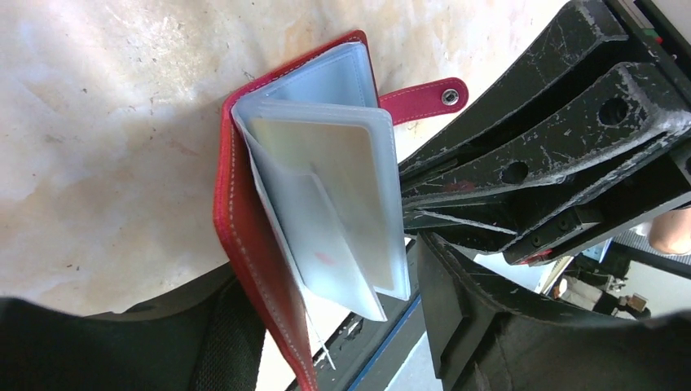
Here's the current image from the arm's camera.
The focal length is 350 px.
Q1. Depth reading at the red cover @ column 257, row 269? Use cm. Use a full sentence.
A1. The distance from the camera to the red cover @ column 257, row 269 is 9.3 centimeters.

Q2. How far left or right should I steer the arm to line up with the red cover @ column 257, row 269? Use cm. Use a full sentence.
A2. The lateral offset of the red cover @ column 257, row 269 from the gripper fingertips is 2.5 centimeters left.

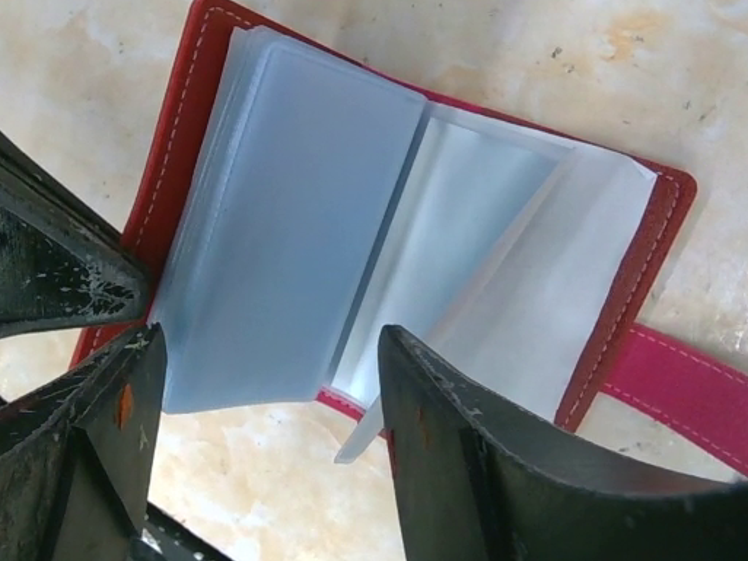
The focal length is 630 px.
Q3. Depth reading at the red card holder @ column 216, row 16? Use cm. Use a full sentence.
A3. The distance from the camera to the red card holder is 13.6 centimeters.

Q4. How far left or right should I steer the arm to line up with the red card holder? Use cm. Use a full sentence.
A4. The lateral offset of the red card holder from the gripper fingertips is 1.0 centimeters left.

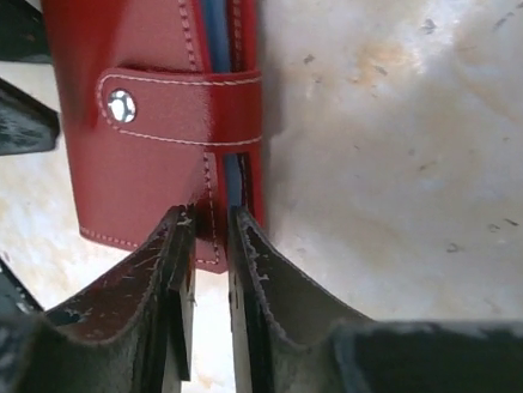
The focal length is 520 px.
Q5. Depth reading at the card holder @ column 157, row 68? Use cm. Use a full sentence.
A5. The distance from the camera to the card holder is 14.1 centimeters.

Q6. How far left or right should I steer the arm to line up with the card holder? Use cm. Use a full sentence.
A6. The lateral offset of the card holder from the gripper fingertips is 1.4 centimeters left.

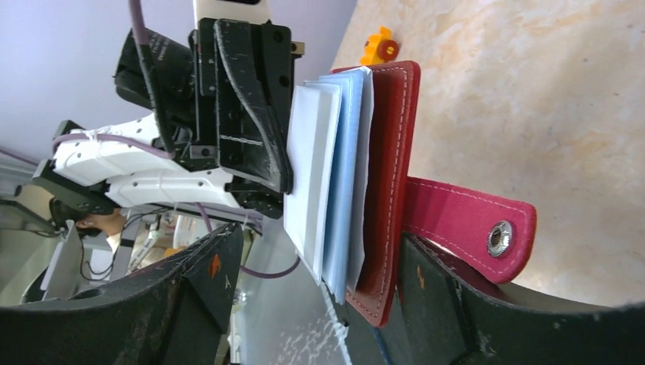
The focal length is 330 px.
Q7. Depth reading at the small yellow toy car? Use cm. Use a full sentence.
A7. The distance from the camera to the small yellow toy car is 44.3 centimeters.

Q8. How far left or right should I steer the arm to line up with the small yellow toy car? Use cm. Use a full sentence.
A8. The lateral offset of the small yellow toy car from the gripper fingertips is 8.5 centimeters right.

